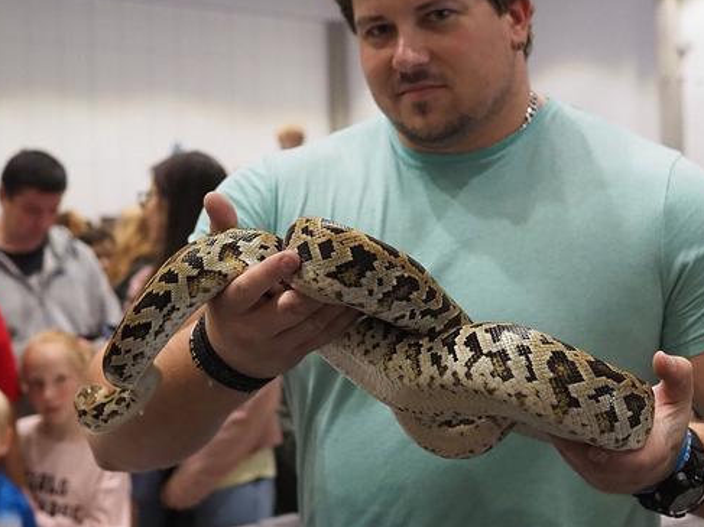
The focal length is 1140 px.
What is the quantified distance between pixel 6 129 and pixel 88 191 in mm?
1008

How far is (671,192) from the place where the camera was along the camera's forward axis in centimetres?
163

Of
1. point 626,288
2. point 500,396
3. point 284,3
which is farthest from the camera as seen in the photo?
point 284,3

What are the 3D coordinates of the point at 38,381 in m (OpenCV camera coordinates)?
(-0.93, 0.35, 3.36)

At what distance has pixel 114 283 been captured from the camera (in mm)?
4711

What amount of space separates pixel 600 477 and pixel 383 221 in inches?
22.4

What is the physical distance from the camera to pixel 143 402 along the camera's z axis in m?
1.57

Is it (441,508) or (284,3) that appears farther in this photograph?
(284,3)

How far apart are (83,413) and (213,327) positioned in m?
0.37

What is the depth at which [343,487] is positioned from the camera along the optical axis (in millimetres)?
1678

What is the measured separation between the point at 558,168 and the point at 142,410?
706 mm

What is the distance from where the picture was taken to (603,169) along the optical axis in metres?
1.69

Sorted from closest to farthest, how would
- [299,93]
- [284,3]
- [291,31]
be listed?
[284,3], [291,31], [299,93]

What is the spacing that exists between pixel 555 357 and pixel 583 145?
1.75 ft

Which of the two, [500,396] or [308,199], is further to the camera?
[308,199]

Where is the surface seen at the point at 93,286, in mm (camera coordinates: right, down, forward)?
(-932, 83, 4087)

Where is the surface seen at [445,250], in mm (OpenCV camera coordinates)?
(136, -19, 1663)

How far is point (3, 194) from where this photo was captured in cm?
386

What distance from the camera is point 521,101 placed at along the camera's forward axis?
69.6 inches

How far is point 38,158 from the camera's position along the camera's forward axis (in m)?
3.99

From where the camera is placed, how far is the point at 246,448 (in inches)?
123

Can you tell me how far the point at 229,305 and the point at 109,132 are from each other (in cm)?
699

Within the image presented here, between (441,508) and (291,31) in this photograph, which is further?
(291,31)
